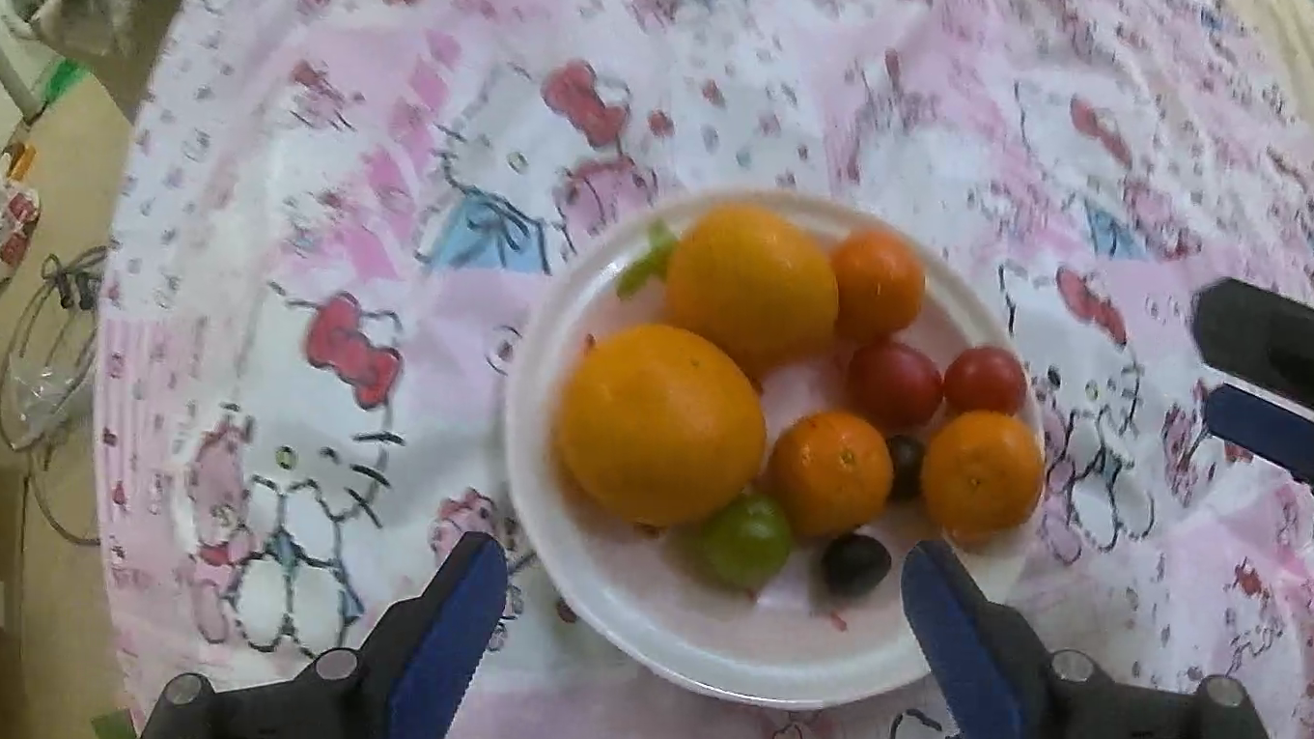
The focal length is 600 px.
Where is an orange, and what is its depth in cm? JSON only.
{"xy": [658, 422], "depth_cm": 16.6}
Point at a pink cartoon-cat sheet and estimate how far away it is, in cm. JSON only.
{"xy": [556, 8], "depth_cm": 29.7}
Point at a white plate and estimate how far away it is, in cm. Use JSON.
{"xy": [793, 649], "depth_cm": 17.7}
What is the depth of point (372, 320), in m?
0.20
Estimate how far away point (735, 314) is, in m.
0.19
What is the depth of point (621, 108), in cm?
25.8
